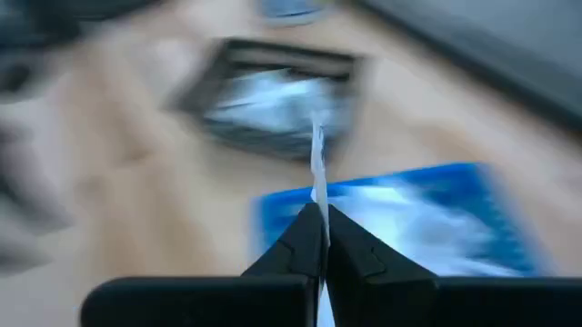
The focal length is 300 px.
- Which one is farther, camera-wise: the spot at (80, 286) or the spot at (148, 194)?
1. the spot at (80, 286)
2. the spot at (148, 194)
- 2
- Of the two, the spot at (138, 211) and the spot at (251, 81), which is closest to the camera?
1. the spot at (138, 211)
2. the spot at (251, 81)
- 1
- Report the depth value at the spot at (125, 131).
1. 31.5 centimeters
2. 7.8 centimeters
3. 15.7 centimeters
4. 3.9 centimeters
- 1
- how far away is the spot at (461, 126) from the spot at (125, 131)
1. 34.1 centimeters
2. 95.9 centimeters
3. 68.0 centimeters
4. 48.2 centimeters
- 1
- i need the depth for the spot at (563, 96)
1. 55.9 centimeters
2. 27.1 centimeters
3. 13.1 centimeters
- 2
